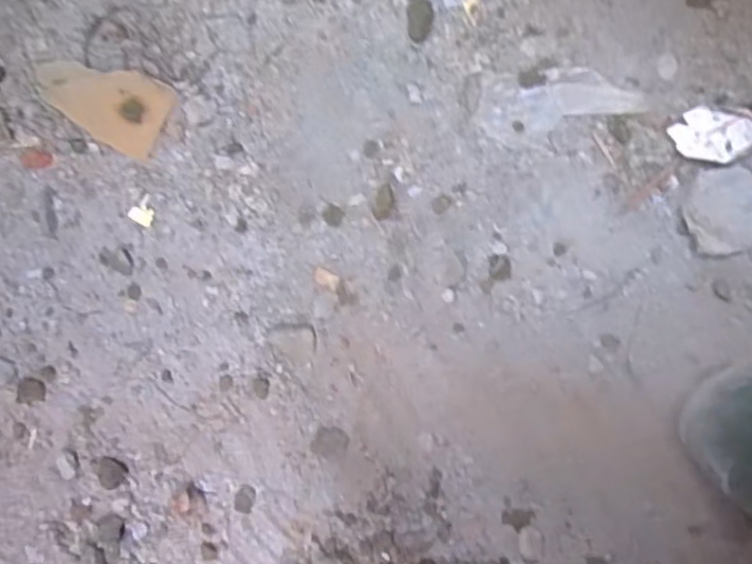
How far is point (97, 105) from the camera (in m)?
0.502
